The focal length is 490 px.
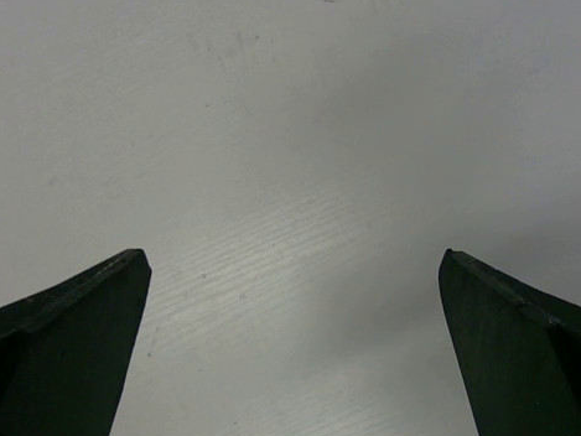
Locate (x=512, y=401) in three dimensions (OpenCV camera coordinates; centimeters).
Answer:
(4.3, 3.6, 9.7)

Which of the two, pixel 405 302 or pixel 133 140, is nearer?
pixel 405 302

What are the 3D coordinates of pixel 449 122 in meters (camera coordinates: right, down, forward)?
(0.100, -0.060, 0.304)

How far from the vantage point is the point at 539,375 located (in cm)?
8.4

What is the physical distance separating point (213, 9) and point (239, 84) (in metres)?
0.060

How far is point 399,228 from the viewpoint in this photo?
30.4 centimetres

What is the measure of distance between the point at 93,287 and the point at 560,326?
3.85 inches

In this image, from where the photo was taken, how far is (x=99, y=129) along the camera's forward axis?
0.344 m

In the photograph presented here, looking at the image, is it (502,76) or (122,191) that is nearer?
(502,76)

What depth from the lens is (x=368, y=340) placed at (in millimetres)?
303

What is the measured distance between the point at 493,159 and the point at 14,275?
33.4 centimetres

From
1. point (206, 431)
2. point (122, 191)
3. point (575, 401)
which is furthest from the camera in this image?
point (122, 191)

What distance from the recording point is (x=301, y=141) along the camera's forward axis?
319mm

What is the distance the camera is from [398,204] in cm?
30.5

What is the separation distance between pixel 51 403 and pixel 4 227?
300 millimetres

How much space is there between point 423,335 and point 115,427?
208mm

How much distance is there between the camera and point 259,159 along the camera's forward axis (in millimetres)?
323

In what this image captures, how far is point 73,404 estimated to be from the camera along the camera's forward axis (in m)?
0.107

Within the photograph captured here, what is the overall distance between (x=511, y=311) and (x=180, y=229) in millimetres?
261

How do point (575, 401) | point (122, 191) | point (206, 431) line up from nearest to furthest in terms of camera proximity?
point (575, 401) → point (206, 431) → point (122, 191)

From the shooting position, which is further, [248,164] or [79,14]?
[79,14]

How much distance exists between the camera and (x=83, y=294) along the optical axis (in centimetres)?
11.1

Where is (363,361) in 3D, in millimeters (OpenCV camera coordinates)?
(45, 87, 302)
